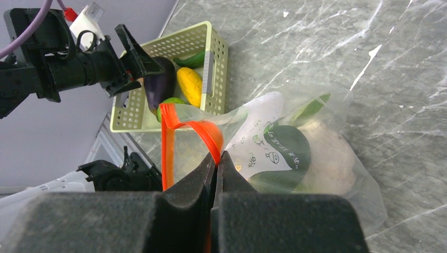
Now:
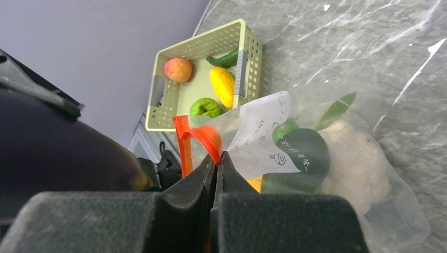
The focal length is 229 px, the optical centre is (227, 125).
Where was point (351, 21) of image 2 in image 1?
[307, 27]
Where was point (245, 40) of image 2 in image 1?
[211, 42]
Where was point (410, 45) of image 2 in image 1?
[355, 49]
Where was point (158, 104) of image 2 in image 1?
[123, 106]
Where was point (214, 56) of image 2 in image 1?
[181, 57]
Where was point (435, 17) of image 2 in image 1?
[373, 27]
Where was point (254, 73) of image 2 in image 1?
[220, 73]
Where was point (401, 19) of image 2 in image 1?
[348, 27]
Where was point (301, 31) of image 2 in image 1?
[263, 35]
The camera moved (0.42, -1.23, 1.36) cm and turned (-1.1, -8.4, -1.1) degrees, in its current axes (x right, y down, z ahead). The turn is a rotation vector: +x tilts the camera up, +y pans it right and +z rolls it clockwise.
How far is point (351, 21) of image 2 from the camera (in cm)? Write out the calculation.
Same point in image 1: (307, 27)
Lens distortion: small
Corrected for the turn = (307, 27) rotated by (1.1, 8.4, 1.1) degrees = (350, 17)
Parallax in y = 17 - 21 = -4 px, too small to triangulate
Depth: about 36.7 cm
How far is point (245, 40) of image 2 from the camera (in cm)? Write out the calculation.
Same point in image 1: (211, 42)
Lens distortion: small
Corrected for the turn = (211, 42) rotated by (1.1, 8.4, 1.1) degrees = (246, 37)
Parallax in y = 37 - 40 = -3 px, too small to triangulate
Depth: about 41.6 cm
